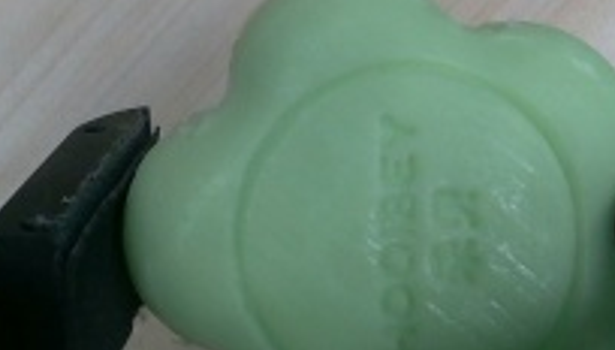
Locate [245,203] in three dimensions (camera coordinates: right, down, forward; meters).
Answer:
(-0.007, 0.003, 0.071)

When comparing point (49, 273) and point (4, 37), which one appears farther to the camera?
point (4, 37)

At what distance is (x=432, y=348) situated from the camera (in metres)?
0.073

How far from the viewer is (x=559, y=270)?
2.87 inches

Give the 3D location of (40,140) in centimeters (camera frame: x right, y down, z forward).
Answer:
(-6.4, -0.8, 15.7)

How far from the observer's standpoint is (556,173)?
0.073m

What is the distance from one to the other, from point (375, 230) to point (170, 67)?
0.102 meters

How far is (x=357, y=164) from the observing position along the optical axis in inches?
2.74

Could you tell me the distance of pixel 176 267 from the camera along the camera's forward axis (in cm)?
7.3

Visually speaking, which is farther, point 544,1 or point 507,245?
point 544,1

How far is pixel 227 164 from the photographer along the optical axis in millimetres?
71

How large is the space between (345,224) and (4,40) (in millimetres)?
122

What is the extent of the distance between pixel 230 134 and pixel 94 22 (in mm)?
102

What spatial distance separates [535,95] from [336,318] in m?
0.033

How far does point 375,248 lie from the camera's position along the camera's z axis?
71 millimetres

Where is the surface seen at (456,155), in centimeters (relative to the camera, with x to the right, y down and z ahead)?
(1.6, -0.2, 7.0)

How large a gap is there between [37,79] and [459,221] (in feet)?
0.402

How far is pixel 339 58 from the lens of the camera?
70 mm

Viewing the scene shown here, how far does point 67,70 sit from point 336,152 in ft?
0.360

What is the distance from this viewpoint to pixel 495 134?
0.230 feet

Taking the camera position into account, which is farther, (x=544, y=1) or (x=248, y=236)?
(x=544, y=1)
